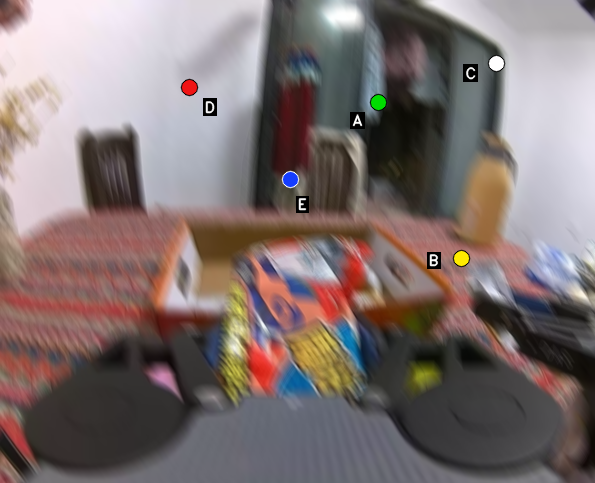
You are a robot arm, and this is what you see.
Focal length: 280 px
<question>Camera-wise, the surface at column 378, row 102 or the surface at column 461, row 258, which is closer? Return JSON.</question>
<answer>{"value": "surface at column 461, row 258"}</answer>
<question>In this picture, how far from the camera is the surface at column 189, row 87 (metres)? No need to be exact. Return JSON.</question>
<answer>{"value_m": 1.5}</answer>
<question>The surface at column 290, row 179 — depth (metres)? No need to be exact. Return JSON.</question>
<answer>{"value_m": 1.6}</answer>
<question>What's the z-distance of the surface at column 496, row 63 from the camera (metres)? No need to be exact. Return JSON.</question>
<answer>{"value_m": 1.8}</answer>
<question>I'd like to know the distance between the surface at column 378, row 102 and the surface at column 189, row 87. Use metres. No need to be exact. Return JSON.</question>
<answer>{"value_m": 1.8}</answer>
